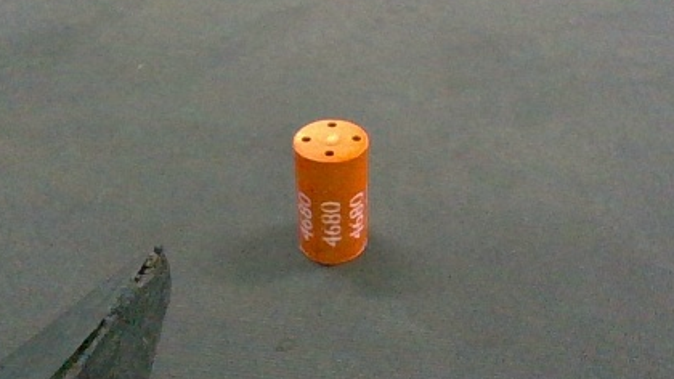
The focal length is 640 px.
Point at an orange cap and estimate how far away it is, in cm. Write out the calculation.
Pixel: (332, 191)
Edge pixels: (331, 119), (331, 265)
Size in the image = 265 - 119 = 146 px
True size: about 9.2 cm
Depth = focal length * true size / size in the image = 640 * 9.2 / 146 = 40.3 cm
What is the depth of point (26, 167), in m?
0.494
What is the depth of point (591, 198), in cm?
46.6
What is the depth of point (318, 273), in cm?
39.5
